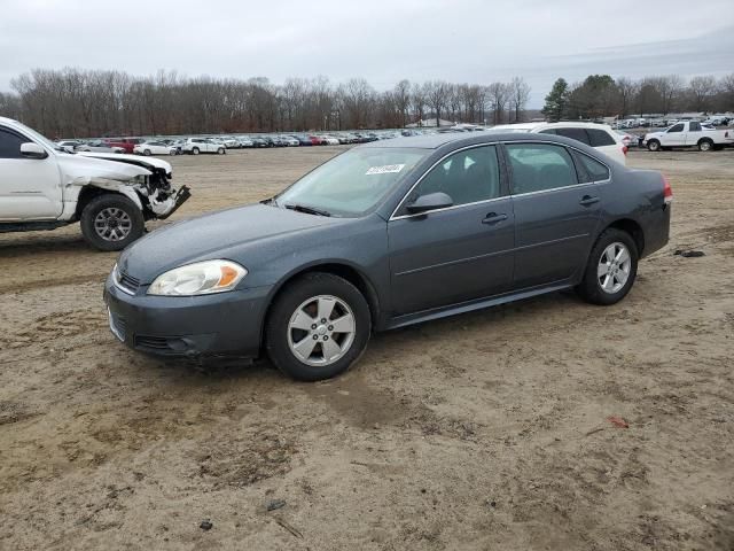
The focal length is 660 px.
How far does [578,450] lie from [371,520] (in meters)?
1.20

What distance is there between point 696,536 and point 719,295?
12.9 ft

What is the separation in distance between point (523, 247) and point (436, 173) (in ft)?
2.99

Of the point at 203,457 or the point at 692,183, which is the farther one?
the point at 692,183

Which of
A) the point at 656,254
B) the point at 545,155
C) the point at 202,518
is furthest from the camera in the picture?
the point at 656,254

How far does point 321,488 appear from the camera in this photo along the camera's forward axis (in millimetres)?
3076

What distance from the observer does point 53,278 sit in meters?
7.40

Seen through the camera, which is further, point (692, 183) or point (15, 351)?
point (692, 183)

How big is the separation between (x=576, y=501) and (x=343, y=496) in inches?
40.9

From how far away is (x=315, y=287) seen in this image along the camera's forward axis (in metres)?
4.13

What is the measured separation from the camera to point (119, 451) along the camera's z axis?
11.3 feet

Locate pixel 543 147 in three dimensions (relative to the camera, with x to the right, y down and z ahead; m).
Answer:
(1.44, -1.04, 5.39)

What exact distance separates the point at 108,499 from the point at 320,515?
0.99 m

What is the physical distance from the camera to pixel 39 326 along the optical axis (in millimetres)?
5578

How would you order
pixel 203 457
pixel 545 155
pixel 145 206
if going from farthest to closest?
pixel 145 206 > pixel 545 155 > pixel 203 457

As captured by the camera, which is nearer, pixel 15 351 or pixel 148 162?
pixel 15 351

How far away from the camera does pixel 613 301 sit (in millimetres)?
5766

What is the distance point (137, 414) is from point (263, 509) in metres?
1.32

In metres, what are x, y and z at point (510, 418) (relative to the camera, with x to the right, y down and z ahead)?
(0.81, 0.81, 3.73)

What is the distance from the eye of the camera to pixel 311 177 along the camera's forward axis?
560 cm

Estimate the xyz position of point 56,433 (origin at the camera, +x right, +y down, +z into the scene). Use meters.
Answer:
(-1.71, 0.87, 3.65)

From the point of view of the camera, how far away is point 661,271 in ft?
23.2

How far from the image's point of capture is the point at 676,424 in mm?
3617
